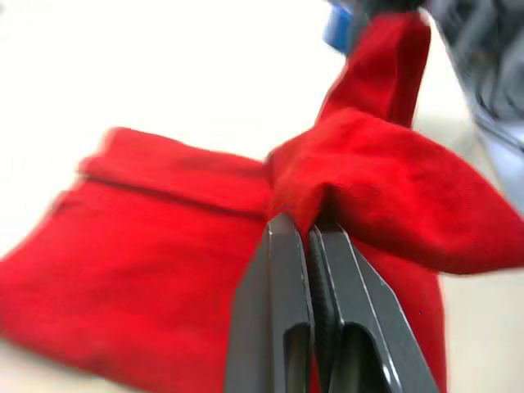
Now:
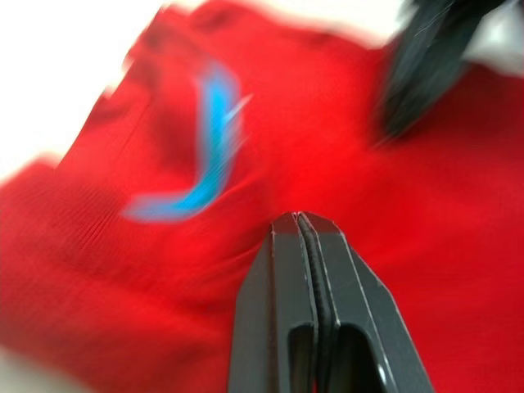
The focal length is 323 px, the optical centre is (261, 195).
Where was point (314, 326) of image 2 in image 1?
on the gripper
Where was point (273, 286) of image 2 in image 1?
on the gripper
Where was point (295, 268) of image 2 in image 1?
on the gripper
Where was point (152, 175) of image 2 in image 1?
hidden
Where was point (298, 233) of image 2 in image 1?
on the gripper
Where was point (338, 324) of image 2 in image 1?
on the gripper
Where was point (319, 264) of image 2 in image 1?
on the gripper
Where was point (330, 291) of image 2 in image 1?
on the gripper
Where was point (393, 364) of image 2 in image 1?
on the gripper
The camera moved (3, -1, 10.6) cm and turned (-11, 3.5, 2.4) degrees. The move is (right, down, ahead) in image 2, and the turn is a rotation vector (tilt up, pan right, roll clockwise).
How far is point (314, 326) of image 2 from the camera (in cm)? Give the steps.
In image 1: it moves with the camera, so can't triangulate
Depth by eye ≈ 5.7 cm
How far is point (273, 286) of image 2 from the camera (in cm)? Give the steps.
In image 1: it moves with the camera, so can't triangulate
Depth by eye ≈ 6.3 cm
